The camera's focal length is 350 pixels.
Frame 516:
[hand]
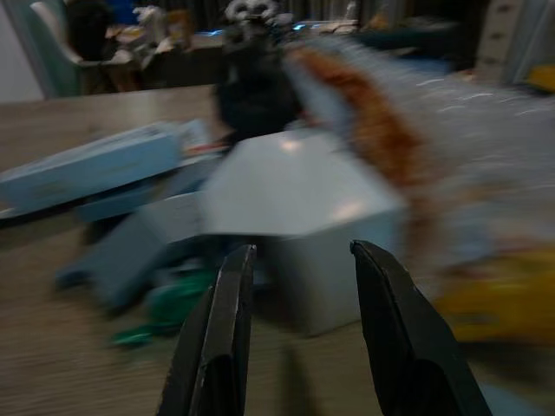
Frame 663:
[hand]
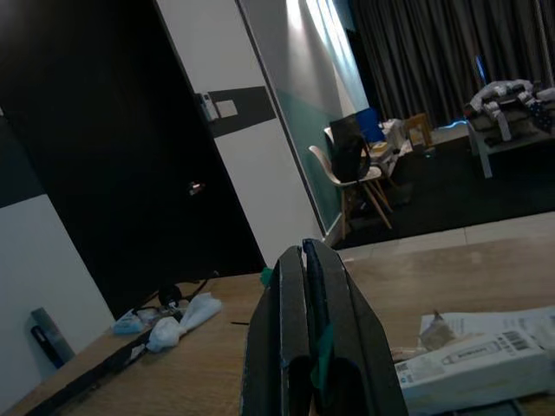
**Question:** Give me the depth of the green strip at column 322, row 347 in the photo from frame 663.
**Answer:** roughly 6.9 cm

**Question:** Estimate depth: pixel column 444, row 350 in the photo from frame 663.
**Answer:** roughly 30.1 cm

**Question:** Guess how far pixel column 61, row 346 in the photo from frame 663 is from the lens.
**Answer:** roughly 93.3 cm

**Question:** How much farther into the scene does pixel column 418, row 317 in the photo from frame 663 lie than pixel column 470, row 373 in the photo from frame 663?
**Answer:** roughly 14.7 cm

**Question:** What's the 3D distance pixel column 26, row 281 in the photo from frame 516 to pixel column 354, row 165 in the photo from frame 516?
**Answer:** roughly 17.9 cm

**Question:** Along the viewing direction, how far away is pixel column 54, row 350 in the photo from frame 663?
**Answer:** roughly 91.7 cm

